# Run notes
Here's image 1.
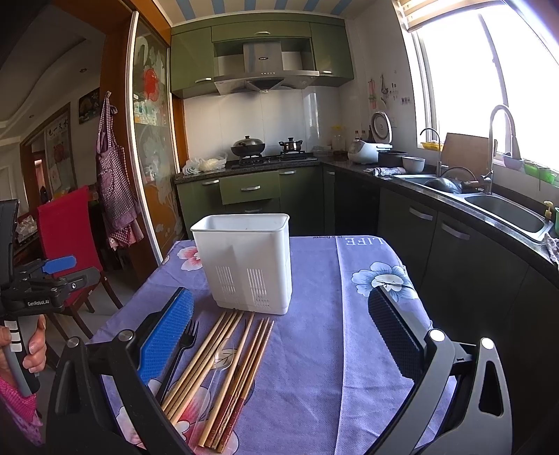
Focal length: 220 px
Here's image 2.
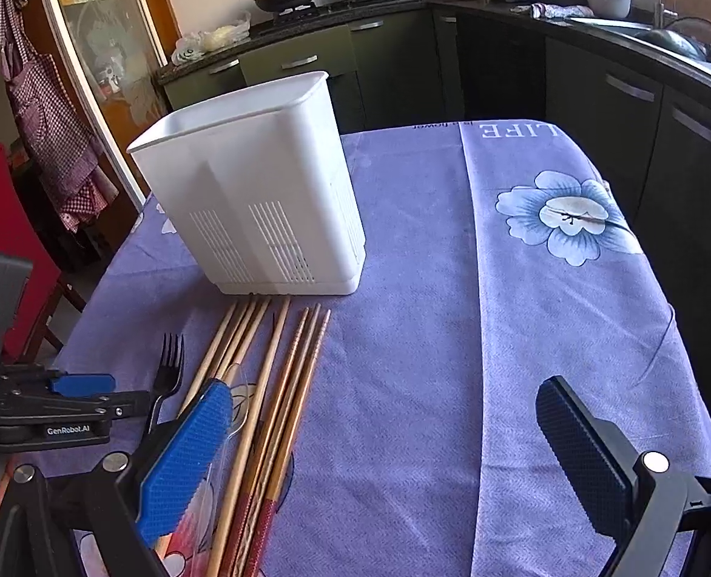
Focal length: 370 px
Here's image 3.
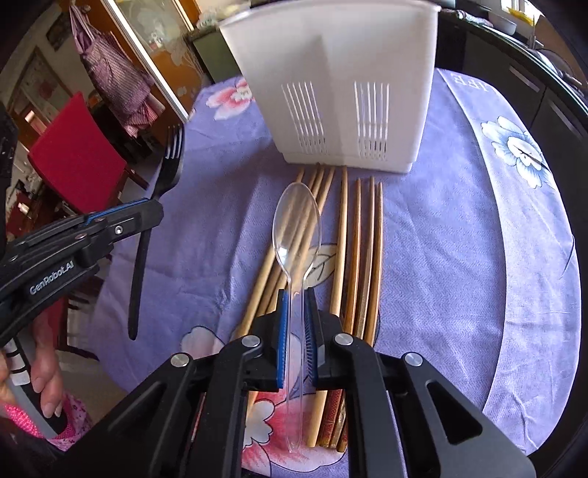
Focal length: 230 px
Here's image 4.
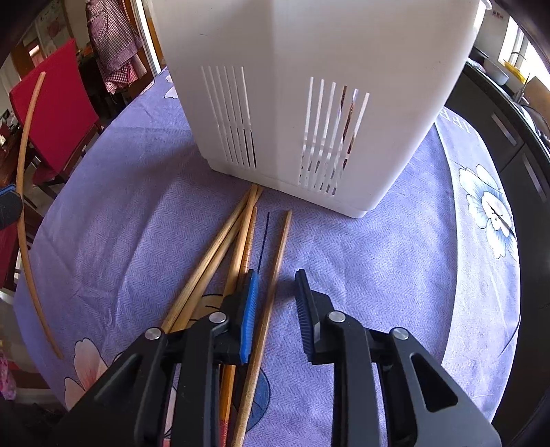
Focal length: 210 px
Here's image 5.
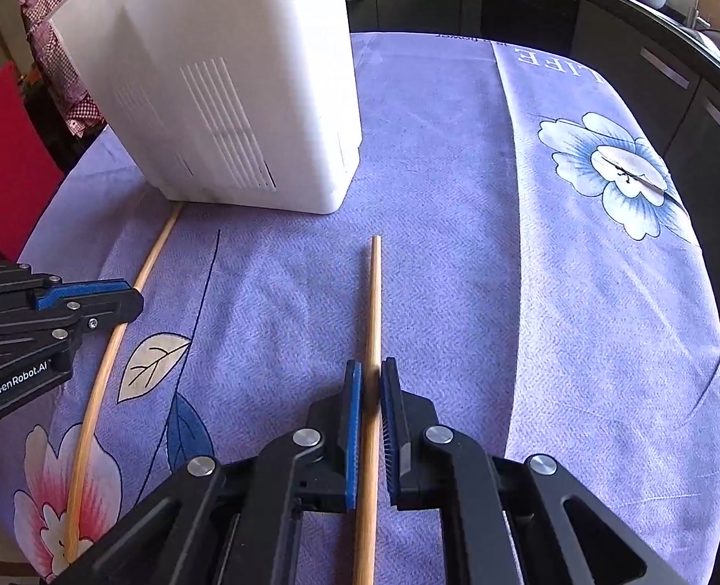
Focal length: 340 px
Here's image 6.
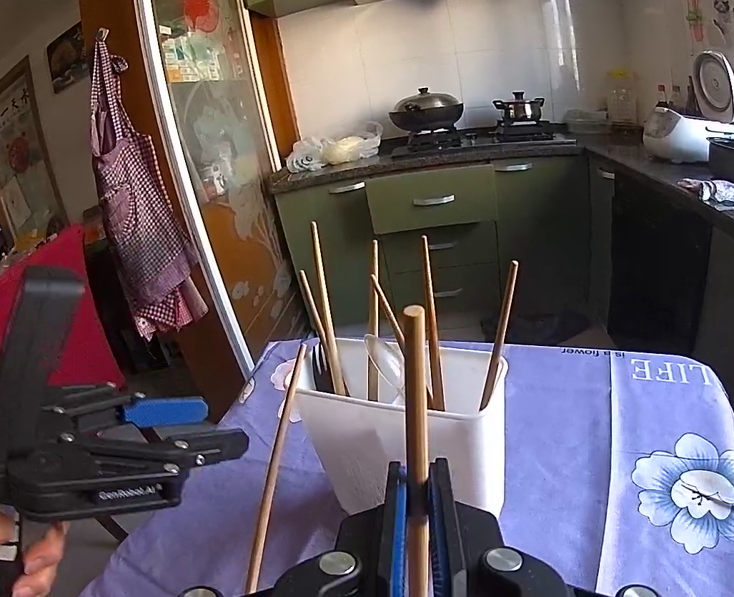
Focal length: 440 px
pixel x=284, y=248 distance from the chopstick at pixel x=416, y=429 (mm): 1862
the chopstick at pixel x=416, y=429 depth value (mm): 113
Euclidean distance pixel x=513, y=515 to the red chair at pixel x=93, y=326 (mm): 1339
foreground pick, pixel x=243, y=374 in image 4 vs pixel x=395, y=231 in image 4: pixel x=243, y=374 in image 4
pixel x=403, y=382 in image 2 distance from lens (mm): 230
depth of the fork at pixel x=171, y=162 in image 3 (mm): 143
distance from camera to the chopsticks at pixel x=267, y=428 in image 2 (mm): 225
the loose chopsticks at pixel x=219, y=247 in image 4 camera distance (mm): 137
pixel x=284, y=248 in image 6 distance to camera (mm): 1917
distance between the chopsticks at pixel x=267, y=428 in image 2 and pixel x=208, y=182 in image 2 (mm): 162
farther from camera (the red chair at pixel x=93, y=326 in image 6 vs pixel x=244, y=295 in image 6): pixel x=244, y=295 in image 6
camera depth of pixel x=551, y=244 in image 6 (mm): 1701
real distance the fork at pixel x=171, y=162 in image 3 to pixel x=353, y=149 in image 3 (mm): 149
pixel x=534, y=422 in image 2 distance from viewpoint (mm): 190
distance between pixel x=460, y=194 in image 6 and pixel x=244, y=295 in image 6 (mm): 855
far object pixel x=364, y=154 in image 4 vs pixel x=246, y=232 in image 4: pixel x=246, y=232 in image 4
